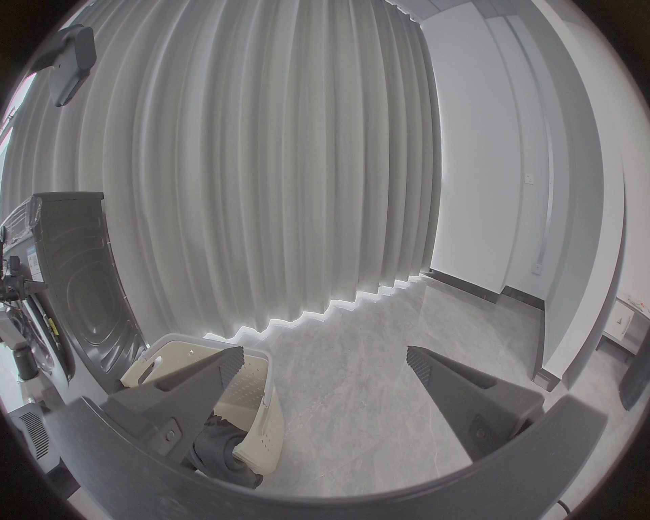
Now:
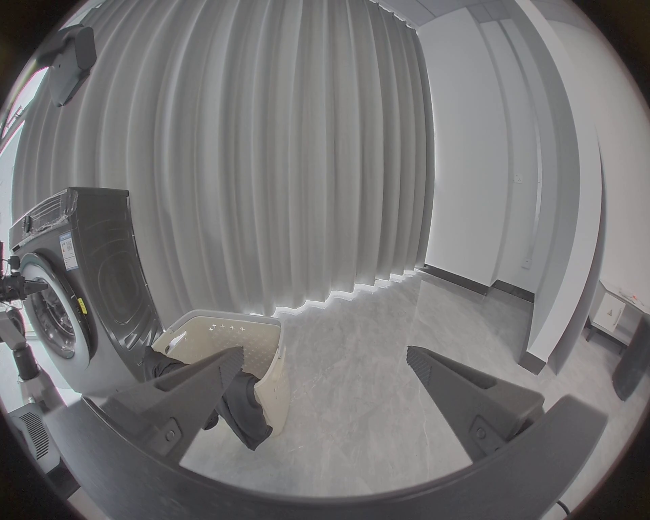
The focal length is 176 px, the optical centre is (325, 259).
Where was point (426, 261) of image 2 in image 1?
[431, 266]
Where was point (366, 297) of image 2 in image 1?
[369, 307]
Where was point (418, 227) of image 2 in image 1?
[424, 229]
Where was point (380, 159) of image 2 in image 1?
[385, 155]
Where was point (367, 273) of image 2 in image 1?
[371, 279]
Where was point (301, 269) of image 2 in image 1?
[297, 278]
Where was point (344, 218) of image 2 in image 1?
[346, 220]
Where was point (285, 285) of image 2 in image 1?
[279, 296]
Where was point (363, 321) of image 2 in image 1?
[366, 336]
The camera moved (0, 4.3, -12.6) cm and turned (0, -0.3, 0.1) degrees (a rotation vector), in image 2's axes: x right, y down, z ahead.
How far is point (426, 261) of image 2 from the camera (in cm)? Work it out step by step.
Match in image 1: (431, 266)
Lens distortion: too large to triangulate
Depth ≈ 177.3 cm
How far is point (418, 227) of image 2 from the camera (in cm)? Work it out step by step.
Match in image 1: (424, 229)
Lens distortion: too large to triangulate
Depth ≈ 156.8 cm
